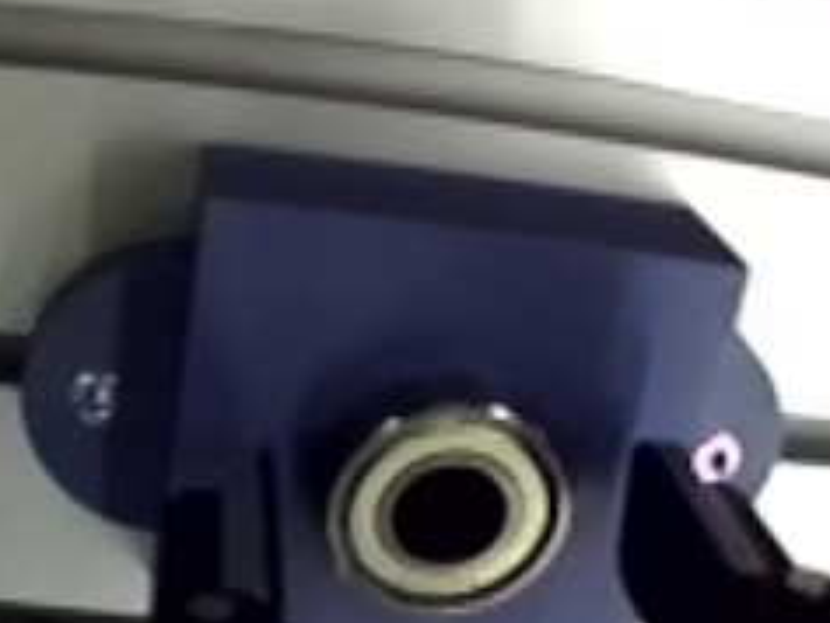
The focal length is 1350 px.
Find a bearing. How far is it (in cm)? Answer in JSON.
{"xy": [376, 516], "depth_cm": 17.8}
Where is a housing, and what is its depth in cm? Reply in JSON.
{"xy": [443, 316], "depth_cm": 17.5}
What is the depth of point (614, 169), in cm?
19.2
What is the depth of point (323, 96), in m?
0.189
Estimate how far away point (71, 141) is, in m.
0.189
